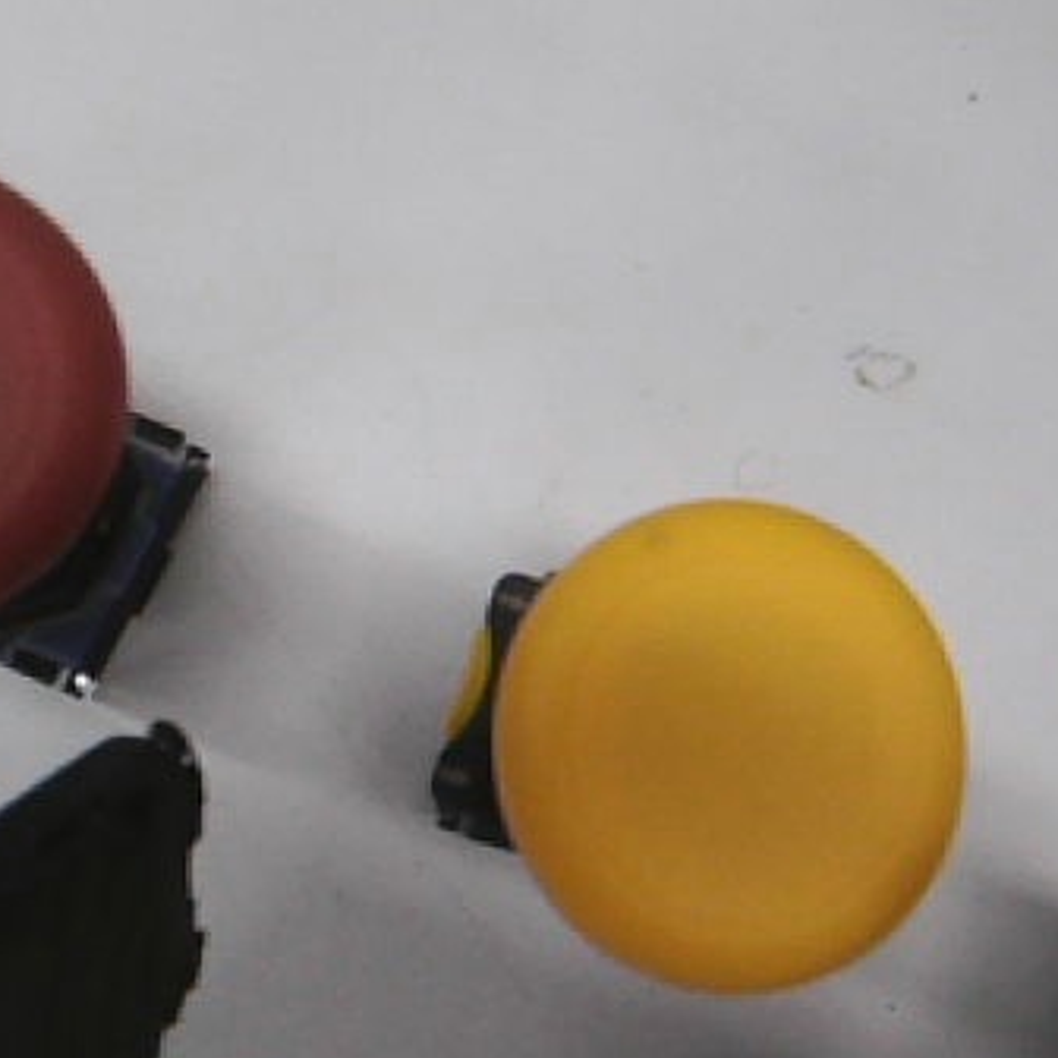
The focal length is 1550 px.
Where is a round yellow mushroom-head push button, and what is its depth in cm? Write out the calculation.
Location: (728, 747)
Opposite edges: (630, 965), (800, 511)
Apparent size = √((800 − 630)² + (965 − 511)²) = 485 px
Real size ≈ 3.9 cm
Depth = focal length × real size ÷ apparent size = 1550 × 3.9 ÷ 485 = 12.5 cm
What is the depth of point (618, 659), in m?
0.12
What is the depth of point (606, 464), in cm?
20.4
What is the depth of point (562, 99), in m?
0.21
